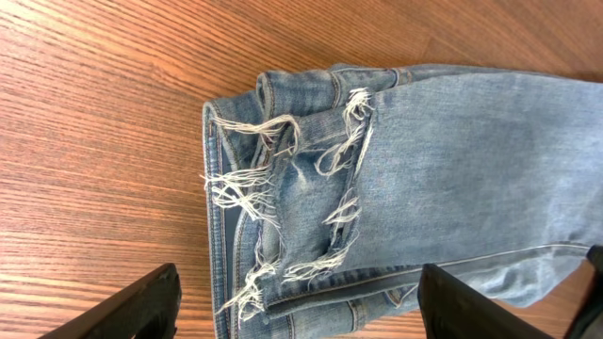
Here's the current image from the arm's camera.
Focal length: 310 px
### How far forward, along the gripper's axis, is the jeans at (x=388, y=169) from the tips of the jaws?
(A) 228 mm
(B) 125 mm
B

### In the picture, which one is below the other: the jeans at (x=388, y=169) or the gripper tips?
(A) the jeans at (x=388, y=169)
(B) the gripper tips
B

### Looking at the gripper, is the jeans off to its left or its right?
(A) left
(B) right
B

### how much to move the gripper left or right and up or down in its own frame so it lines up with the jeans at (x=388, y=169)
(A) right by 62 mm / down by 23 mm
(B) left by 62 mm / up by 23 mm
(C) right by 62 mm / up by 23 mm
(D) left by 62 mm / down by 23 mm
A

